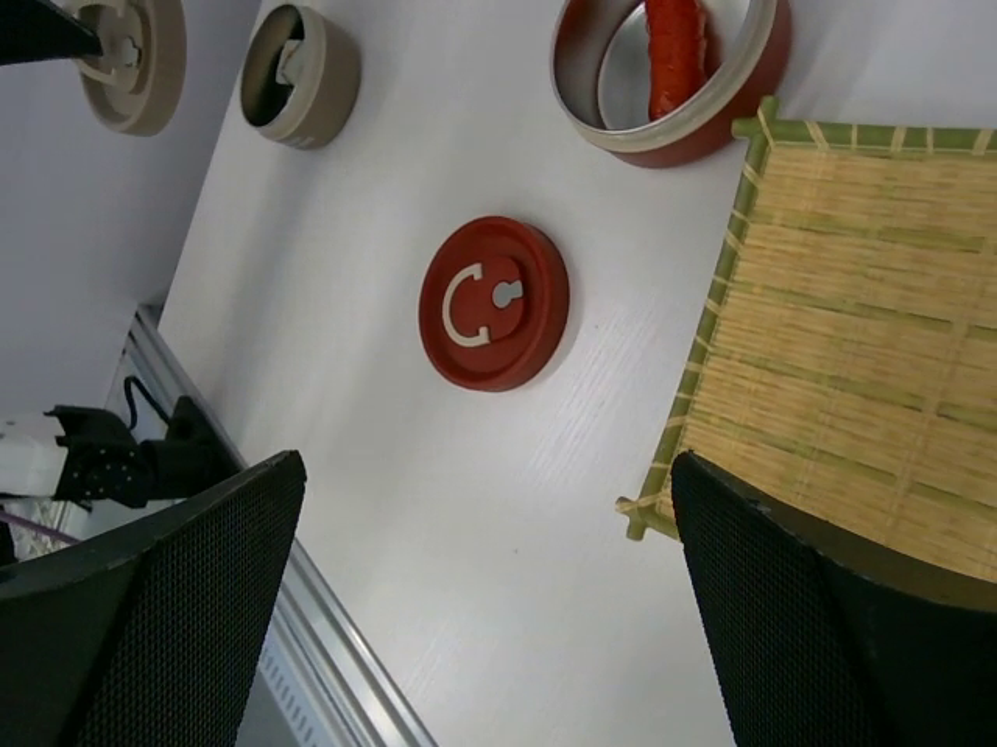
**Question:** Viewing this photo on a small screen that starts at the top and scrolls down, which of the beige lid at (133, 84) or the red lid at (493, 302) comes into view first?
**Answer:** The beige lid.

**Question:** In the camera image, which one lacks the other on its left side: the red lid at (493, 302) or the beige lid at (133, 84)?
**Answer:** The beige lid.

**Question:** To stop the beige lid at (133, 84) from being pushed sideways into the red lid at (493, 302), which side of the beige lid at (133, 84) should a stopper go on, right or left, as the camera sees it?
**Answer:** Right.

